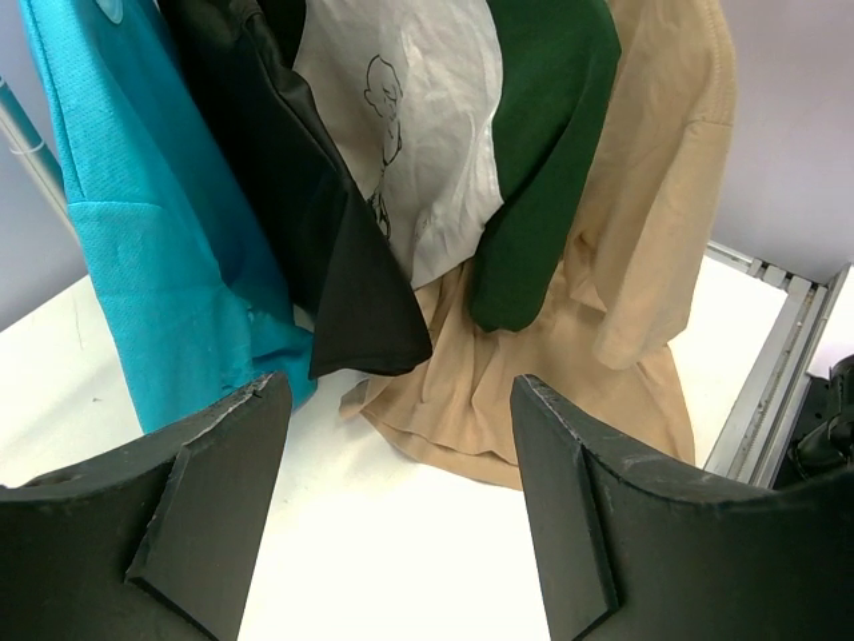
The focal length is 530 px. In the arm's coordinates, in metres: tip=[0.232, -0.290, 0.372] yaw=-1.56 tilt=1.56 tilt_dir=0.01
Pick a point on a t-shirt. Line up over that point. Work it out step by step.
T-shirt: at (191, 290)
Where the gripper would land: (412, 617)
Offset right in the image ≈ -0.119 m
Offset up in the image ≈ 0.110 m
Image right, in the arm's axes = (cos(yaw), sin(yaw)) = (cos(-1.56), sin(-1.56)) = (0.011, -1.000)
Image up, in the arm's axes = (-sin(yaw), cos(yaw)) = (1.000, 0.011)
Move = offset right × image right + offset up × image up = -0.119 × (0.011, -1.000) + 0.110 × (1.000, 0.011) = (0.109, 0.120) m
Target = tip + move = (0.232, -0.290) + (0.109, 0.120) = (0.341, -0.170) m
Length of the move = √(0.109² + 0.120²) = 0.162 m
Lined up before moving (within 0.02 m)? 0.162 ≥ 0.02, so no
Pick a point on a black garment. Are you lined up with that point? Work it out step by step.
Black garment: at (344, 277)
Where the gripper would land: (412, 617)
Offset right in the image ≈ -0.041 m
Offset up in the image ≈ 0.144 m
Image right, in the arm's axes = (cos(yaw), sin(yaw)) = (cos(-1.56), sin(-1.56)) = (0.011, -1.000)
Image up, in the arm's axes = (-sin(yaw), cos(yaw)) = (1.000, 0.011)
Move = offset right × image right + offset up × image up = -0.041 × (0.011, -1.000) + 0.144 × (1.000, 0.011) = (0.144, 0.043) m
Target = tip + move = (0.232, -0.290) + (0.144, 0.043) = (0.376, -0.247) m
Length of the move = √(0.144² + 0.043²) = 0.150 m
Lined up (within 0.02 m)? 0.150 ≥ 0.02, so no
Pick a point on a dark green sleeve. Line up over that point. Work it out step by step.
Dark green sleeve: at (558, 46)
Where the gripper would land: (412, 617)
Offset right in the image ≈ 0.082 m
Offset up in the image ≈ 0.223 m
Image right, in the arm's axes = (cos(yaw), sin(yaw)) = (cos(-1.56), sin(-1.56)) = (0.011, -1.000)
Image up, in the arm's axes = (-sin(yaw), cos(yaw)) = (1.000, 0.011)
Move = offset right × image right + offset up × image up = 0.082 × (0.011, -1.000) + 0.223 × (1.000, 0.011) = (0.224, -0.080) m
Target = tip + move = (0.232, -0.290) + (0.224, -0.080) = (0.456, -0.370) m
Length of the move = √(0.224² + (-0.080)²) = 0.238 m
Lined up before moving (within 0.02 m)? 0.238 ≥ 0.02, so no
